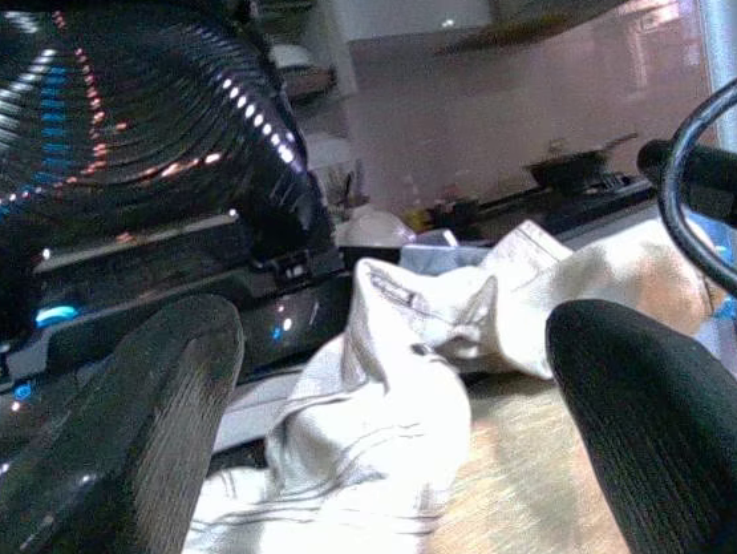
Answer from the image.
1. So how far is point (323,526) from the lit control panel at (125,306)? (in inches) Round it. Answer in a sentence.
The vector from point (323,526) to the lit control panel at (125,306) has a length of 16 in.
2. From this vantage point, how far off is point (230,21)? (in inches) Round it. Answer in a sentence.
Point (230,21) is at a depth of 22 in.
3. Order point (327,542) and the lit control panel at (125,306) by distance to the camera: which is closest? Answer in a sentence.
Out of point (327,542) and the lit control panel at (125,306), closest to the camera is point (327,542).
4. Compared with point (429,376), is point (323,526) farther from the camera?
no
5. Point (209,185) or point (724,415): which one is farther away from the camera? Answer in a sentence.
Of point (209,185) and point (724,415), the more remote from the camera is point (209,185).
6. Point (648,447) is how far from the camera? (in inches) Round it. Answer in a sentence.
In this image, the depth of point (648,447) is roughly 3 in.
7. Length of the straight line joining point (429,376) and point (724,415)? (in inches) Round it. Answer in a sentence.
The real-world distance between point (429,376) and point (724,415) is approximately 7 in.
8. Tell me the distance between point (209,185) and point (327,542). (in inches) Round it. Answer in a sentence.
The direct distance between point (209,185) and point (327,542) works out to 16 in.
